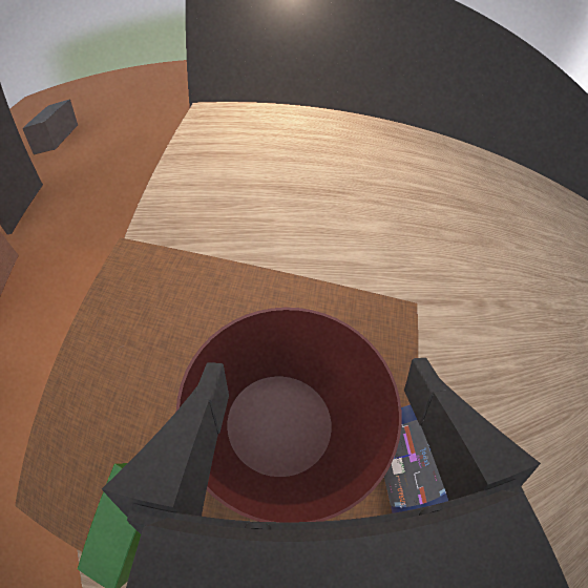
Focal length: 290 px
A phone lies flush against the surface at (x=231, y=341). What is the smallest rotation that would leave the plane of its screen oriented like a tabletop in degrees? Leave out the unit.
85
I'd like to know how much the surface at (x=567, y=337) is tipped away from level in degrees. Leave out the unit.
0
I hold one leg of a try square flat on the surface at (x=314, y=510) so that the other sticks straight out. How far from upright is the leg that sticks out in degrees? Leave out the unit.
86
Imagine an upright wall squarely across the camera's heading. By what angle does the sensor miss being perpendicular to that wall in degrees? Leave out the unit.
32
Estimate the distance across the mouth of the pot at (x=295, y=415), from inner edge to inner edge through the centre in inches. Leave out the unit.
5.6
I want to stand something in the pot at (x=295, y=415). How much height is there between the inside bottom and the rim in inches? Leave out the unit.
4.3
